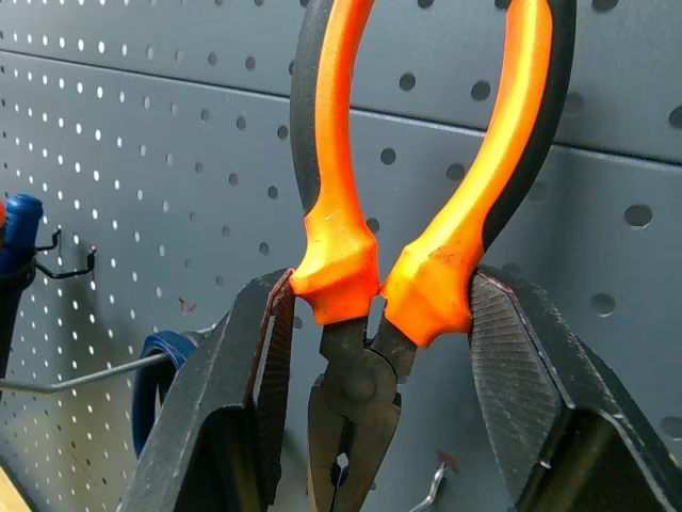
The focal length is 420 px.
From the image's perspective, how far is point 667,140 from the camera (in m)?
0.098

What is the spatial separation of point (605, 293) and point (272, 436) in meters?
0.093

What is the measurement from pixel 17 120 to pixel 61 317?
0.139 m

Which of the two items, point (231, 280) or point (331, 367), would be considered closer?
point (331, 367)

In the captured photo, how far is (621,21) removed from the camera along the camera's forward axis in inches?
3.87

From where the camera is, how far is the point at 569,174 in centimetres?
11.0

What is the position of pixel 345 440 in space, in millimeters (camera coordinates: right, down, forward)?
(2, 43, 95)

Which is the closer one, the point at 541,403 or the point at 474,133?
the point at 541,403

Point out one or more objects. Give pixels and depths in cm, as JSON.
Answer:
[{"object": "pliers", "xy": [352, 268], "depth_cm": 8.6}]

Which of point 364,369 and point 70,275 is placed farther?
point 70,275

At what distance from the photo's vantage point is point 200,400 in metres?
0.062

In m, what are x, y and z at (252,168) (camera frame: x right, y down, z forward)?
(-0.034, -0.035, 0.171)

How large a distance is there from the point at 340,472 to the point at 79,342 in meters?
0.256

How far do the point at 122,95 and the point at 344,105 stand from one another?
184 millimetres

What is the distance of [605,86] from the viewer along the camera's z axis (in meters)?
0.102

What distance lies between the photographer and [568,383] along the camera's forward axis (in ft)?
0.202

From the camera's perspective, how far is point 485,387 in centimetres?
8.5

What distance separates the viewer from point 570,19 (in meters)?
0.078
